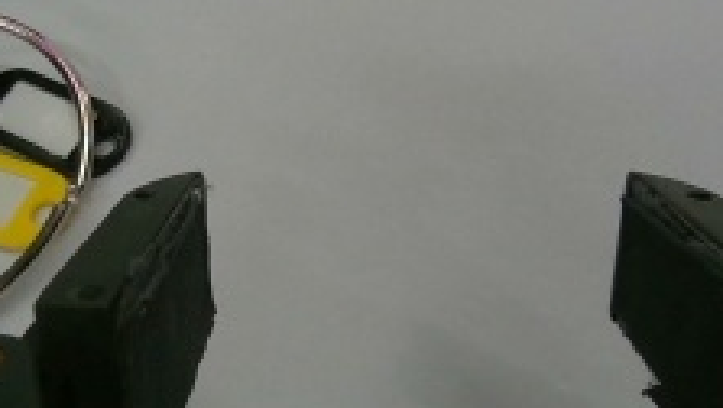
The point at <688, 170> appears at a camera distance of 161 millimeters.
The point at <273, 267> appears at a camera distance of 158 millimeters.
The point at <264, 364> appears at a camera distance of 147 millimeters.
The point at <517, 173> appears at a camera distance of 164 millimeters.
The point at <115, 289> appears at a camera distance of 69 millimeters.
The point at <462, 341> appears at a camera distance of 145 millimeters.
